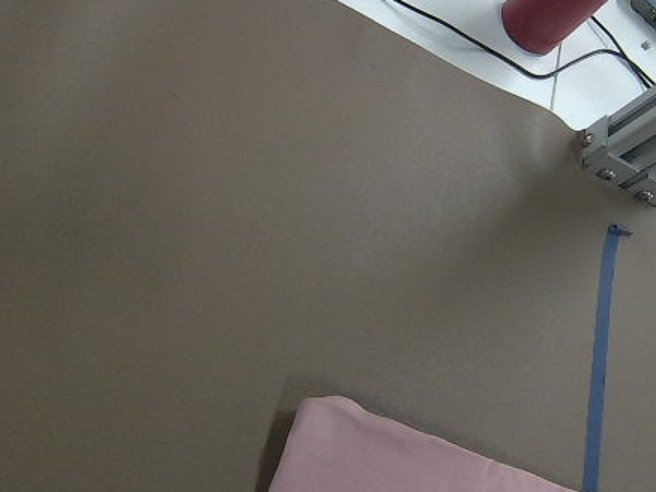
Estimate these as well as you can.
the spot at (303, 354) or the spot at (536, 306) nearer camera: spot at (303, 354)
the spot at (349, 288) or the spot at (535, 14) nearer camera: spot at (349, 288)
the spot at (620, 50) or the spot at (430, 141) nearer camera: spot at (430, 141)
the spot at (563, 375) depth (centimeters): 38.8
